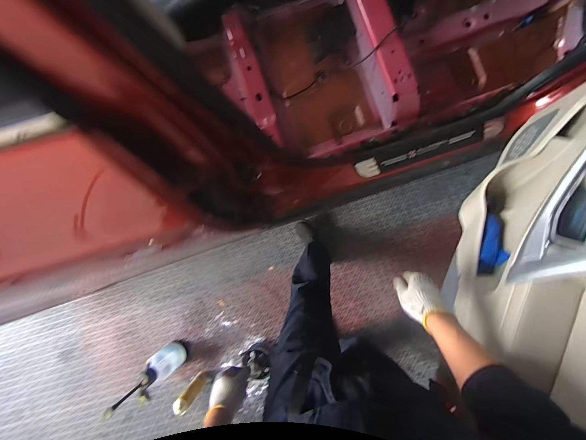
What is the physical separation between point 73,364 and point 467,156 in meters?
2.278

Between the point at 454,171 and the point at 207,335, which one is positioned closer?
the point at 454,171

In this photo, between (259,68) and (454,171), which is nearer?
(259,68)

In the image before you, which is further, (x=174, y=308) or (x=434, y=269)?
(x=174, y=308)

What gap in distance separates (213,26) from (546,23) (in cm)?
120.6

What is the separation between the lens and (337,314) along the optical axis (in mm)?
1464

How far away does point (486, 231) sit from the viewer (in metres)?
0.748

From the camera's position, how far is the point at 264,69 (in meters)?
1.069

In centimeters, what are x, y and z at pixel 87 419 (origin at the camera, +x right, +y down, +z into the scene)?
(-117.7, 114.1, 160.3)

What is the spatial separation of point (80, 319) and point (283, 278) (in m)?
1.230

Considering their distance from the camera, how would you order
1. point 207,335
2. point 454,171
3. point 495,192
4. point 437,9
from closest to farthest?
point 495,192
point 437,9
point 454,171
point 207,335

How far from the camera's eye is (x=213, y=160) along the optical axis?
410 millimetres

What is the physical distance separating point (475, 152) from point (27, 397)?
106.12 inches

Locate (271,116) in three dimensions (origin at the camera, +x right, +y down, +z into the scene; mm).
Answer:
(-80, -384, 1044)

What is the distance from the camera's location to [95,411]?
1.620 meters

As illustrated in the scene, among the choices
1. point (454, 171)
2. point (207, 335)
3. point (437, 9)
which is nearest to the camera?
point (437, 9)

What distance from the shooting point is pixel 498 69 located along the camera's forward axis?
40.61 inches

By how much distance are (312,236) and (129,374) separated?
1.303 meters

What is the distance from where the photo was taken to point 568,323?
1.534 feet

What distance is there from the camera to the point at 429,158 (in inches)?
39.61

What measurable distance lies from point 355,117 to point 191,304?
4.257ft

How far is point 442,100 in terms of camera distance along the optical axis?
1.044m

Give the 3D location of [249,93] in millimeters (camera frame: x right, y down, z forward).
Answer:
(-163, -480, 1062)
